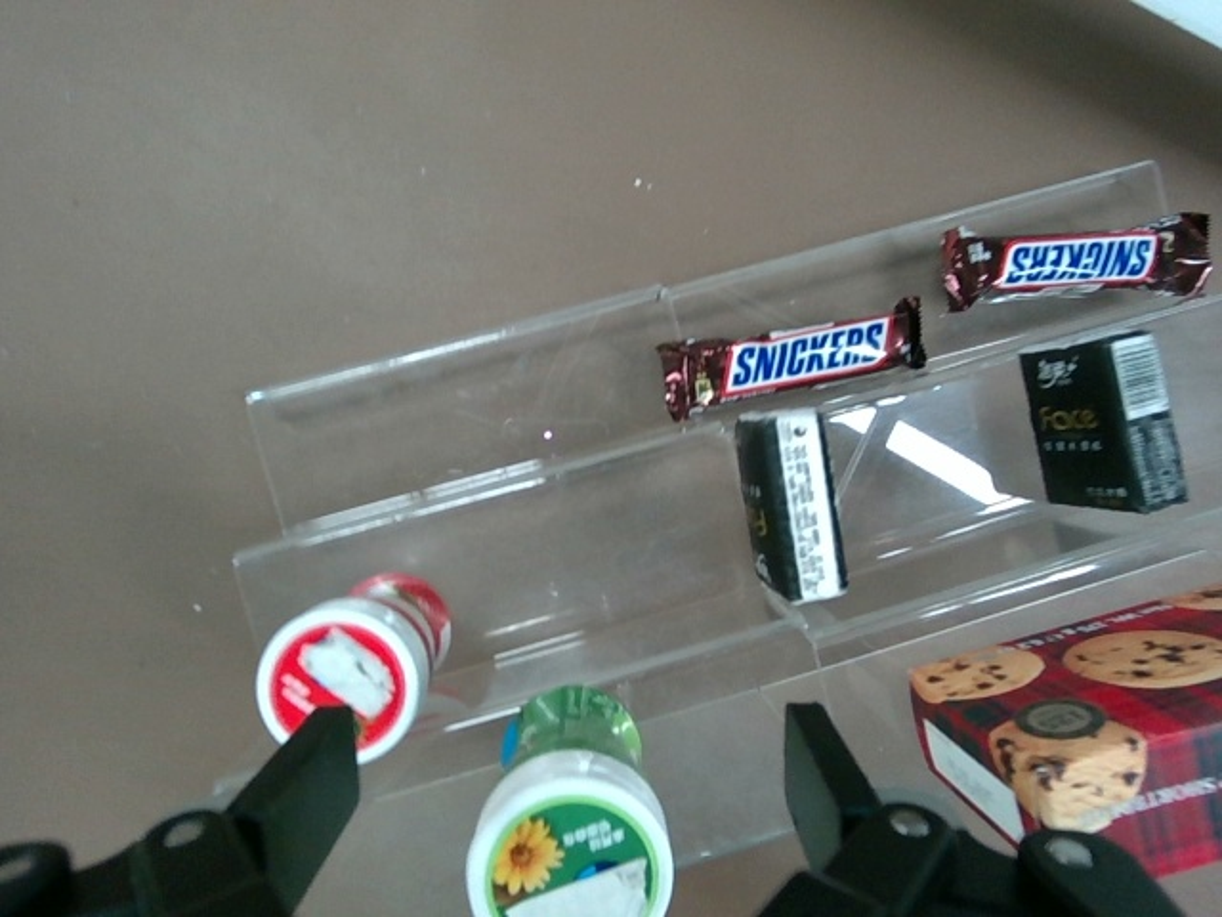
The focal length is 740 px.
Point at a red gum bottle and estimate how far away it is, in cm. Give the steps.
Position in the image: (354, 665)
Edges: (282, 627), (424, 695)
Apparent size = √((424 - 282)² + (695 - 627)²) = 157 px
Real size ≈ 5.4 cm
Depth = focal length · real size / apparent size = 740 · 5.4 / 157 = 25.5 cm
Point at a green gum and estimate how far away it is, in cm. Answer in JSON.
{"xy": [568, 824], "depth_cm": 19.1}
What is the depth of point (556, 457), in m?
0.42
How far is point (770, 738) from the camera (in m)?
0.39
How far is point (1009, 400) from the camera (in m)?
0.43
